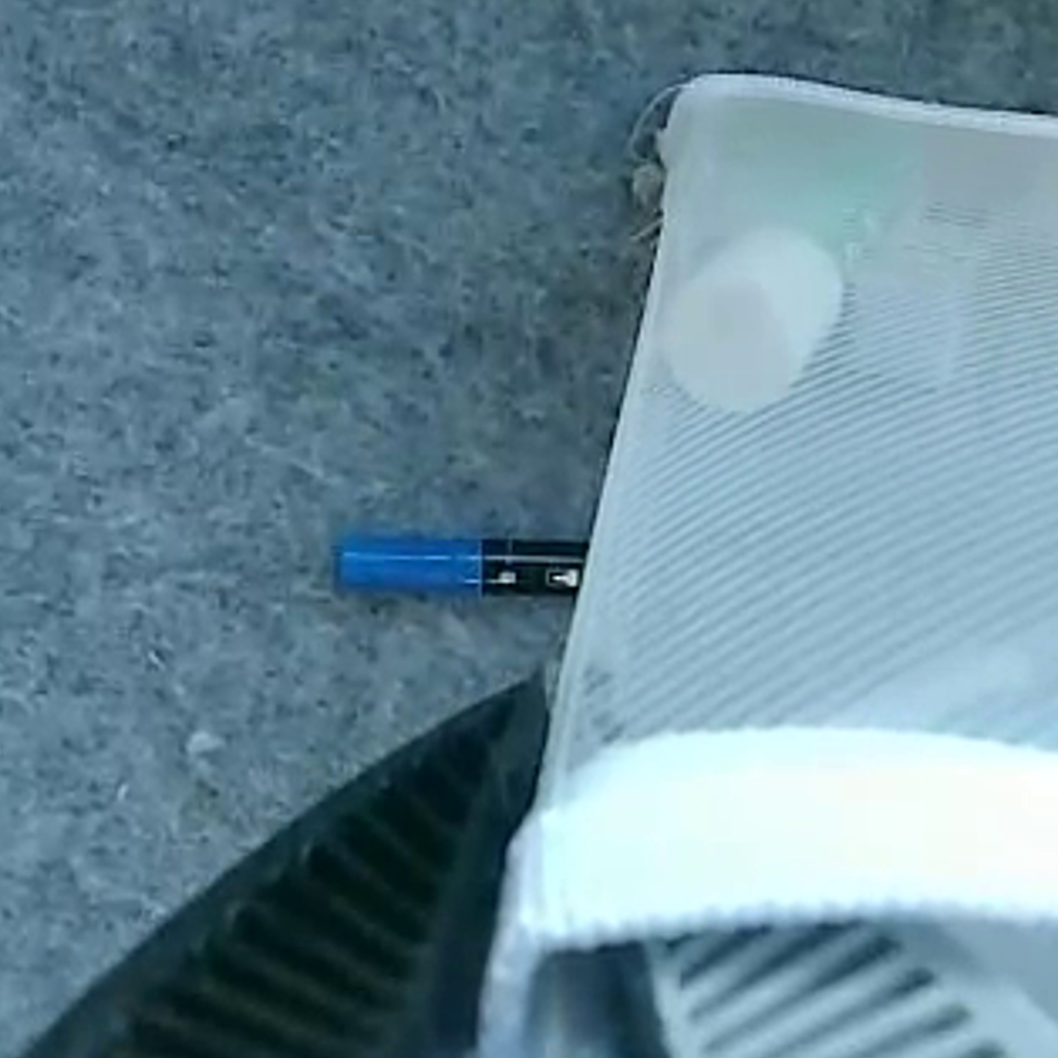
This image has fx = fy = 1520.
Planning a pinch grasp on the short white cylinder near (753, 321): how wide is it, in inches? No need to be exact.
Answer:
Looks like 1in.
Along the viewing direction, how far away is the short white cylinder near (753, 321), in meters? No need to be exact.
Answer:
It's roughly 0.25m from the lens.
